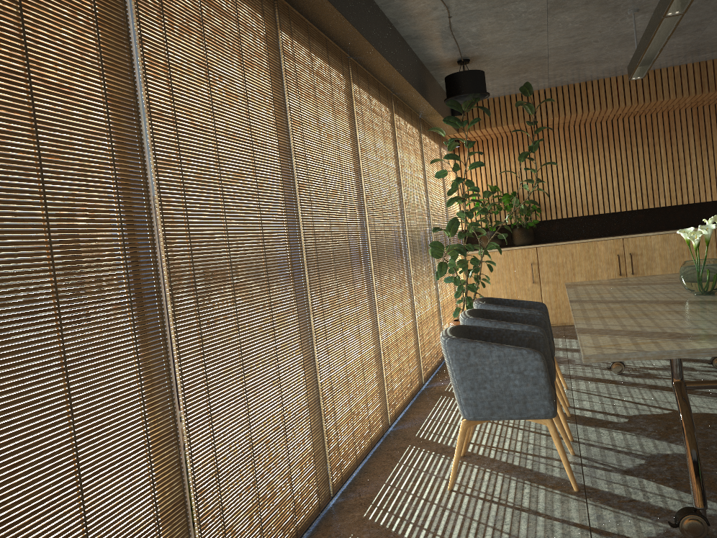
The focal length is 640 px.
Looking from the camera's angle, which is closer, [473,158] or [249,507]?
[249,507]

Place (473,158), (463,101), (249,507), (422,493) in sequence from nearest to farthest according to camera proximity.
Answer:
(249,507) < (422,493) < (463,101) < (473,158)

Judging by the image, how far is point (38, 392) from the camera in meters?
1.80

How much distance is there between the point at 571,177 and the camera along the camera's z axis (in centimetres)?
1017

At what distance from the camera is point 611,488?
12.0ft

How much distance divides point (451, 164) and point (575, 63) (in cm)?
279

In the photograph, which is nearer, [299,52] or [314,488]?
[314,488]

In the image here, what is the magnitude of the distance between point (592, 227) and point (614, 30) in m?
4.19

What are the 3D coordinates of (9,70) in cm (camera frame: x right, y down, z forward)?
(-99, -57, 181)

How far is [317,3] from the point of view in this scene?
3990mm

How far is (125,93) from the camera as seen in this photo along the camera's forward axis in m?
2.32

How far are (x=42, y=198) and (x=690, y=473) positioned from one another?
9.80ft

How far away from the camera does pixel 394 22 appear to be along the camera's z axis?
5721 mm

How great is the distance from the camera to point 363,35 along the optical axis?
4721 millimetres

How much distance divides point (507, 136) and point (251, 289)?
8387 mm

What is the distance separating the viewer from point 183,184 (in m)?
2.62

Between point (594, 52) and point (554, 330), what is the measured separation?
12.9ft

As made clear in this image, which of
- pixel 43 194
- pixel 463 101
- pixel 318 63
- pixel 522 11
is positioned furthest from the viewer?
pixel 463 101

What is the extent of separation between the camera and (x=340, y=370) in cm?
426

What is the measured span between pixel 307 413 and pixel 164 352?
4.61ft

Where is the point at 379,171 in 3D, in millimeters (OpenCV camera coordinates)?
(184, -880, 5739)

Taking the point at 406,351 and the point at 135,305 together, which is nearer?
the point at 135,305

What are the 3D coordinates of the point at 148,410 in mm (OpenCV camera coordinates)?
(-744, 503, 2260)
